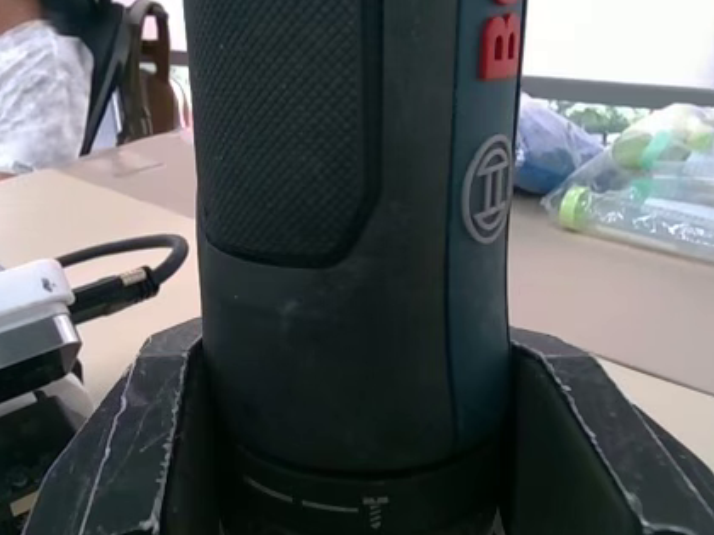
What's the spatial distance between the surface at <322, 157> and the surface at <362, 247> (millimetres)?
9 millimetres
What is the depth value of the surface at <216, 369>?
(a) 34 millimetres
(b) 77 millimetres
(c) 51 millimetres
(b)
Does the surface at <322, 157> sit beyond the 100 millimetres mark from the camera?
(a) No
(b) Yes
(a)
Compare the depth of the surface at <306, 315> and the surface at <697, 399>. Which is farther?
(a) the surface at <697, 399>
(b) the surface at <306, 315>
(a)
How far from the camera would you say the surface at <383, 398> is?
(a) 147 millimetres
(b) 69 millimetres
(b)
